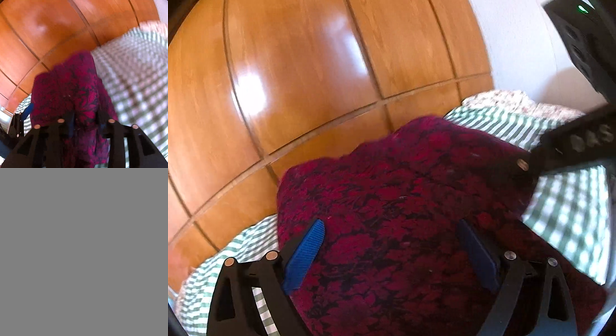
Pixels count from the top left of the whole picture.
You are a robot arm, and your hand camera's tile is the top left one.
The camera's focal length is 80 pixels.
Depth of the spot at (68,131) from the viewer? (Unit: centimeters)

6.8

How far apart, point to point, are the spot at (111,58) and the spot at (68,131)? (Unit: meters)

0.340

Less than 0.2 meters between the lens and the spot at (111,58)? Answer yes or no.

No

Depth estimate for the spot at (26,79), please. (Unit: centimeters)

57.1

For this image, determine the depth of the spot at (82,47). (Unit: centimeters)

50.5

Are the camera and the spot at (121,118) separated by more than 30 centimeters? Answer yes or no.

No

